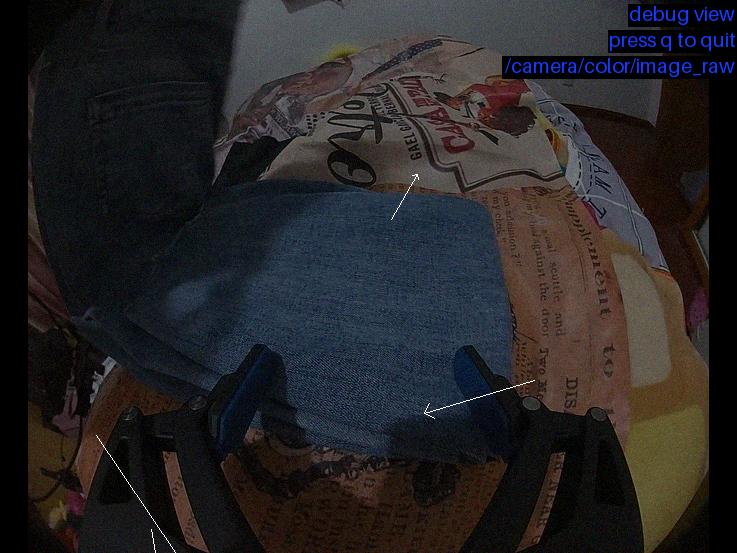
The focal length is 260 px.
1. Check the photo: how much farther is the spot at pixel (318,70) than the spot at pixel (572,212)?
about 35 centimetres
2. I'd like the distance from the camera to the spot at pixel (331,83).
about 50 centimetres
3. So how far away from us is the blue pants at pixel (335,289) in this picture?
about 13 centimetres
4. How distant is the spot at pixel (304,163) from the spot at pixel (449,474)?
about 31 centimetres
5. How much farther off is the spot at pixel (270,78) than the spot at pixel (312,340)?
about 96 centimetres
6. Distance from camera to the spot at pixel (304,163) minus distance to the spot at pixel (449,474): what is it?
about 18 centimetres
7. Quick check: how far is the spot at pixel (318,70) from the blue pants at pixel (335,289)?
about 72 centimetres
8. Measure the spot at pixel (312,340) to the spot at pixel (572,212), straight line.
about 26 centimetres
